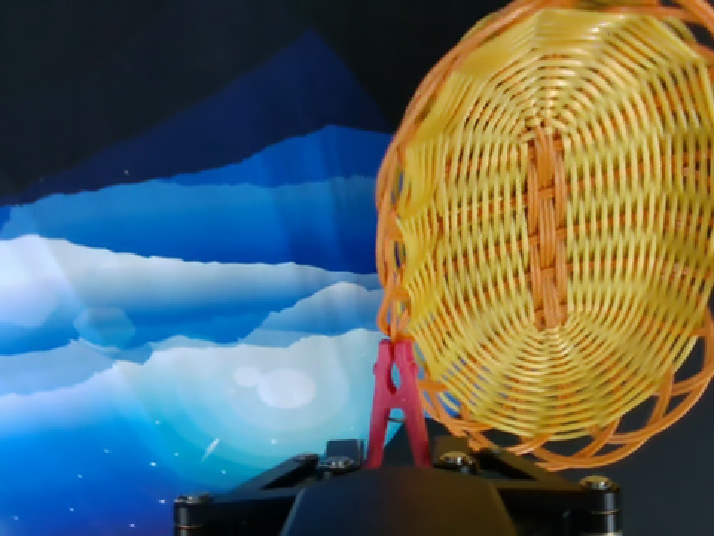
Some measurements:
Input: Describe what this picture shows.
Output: A robot gripper is at the bottom edge, with a red-pink clothespin and an oval woven basket in front of it, over a surface printed with blue and white mountain-like layers.
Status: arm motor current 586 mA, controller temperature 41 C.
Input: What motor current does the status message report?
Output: 586 mA
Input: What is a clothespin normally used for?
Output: It is normally used to clip laundry to a line while it dries.
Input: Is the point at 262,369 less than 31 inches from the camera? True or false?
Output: true
